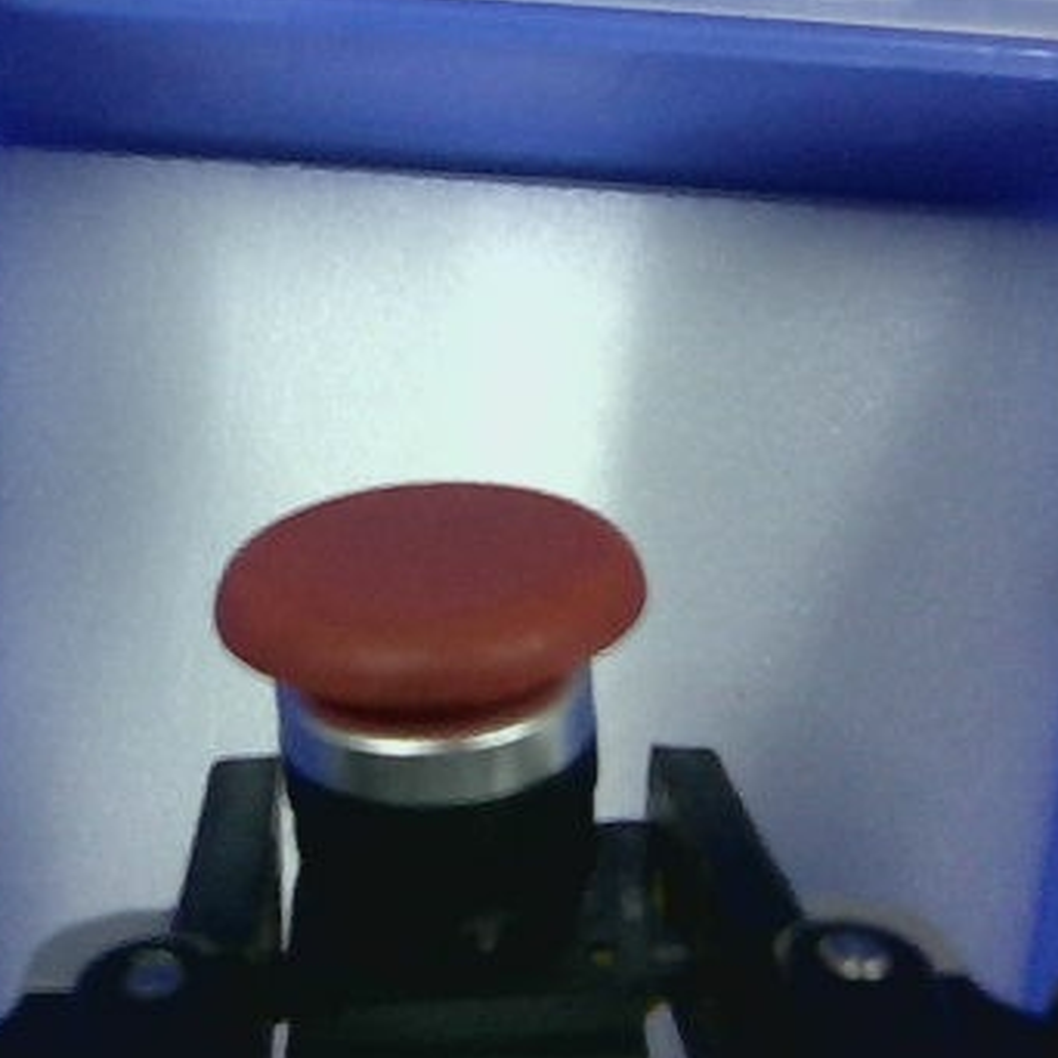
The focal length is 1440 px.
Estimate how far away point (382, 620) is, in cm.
12.6
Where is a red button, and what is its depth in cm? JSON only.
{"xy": [428, 601], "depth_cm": 12.8}
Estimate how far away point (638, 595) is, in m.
0.136
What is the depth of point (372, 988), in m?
0.109
